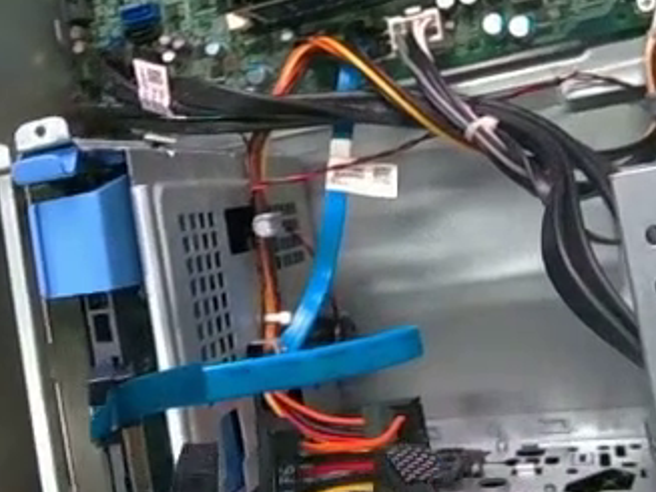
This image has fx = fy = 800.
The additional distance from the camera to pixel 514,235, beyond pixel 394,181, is 2in.
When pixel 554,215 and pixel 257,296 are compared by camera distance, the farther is pixel 257,296.
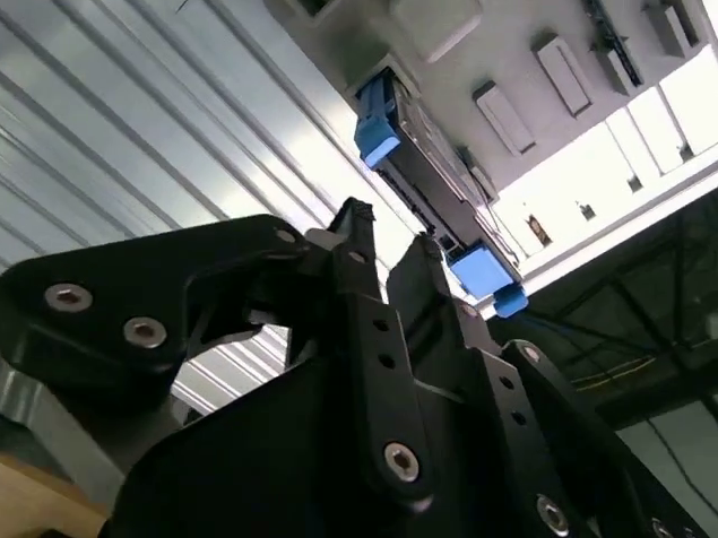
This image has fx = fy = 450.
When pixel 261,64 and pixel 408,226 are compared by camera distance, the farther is pixel 408,226.
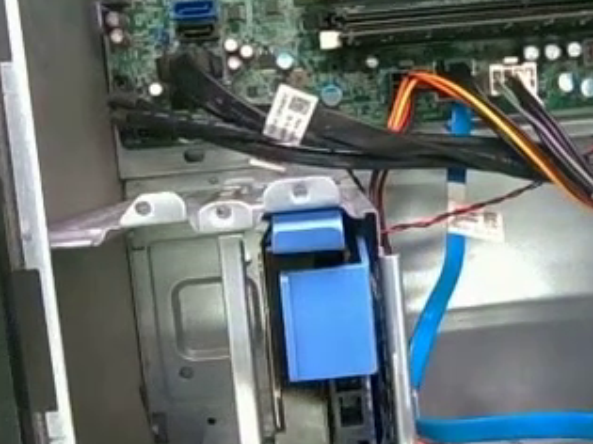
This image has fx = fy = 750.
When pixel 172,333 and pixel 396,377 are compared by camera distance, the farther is pixel 172,333.
